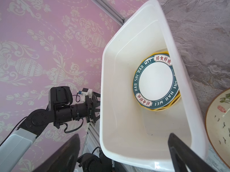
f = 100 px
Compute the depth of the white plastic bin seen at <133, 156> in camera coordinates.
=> 17.6 centimetres from the camera.
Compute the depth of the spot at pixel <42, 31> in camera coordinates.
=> 50.1 centimetres from the camera.
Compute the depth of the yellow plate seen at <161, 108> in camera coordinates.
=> 28.3 centimetres from the camera.
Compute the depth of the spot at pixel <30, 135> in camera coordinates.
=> 30.5 centimetres from the camera.
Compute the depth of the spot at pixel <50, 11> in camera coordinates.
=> 50.1 centimetres from the camera.
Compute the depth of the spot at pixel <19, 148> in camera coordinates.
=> 28.8 centimetres from the camera.
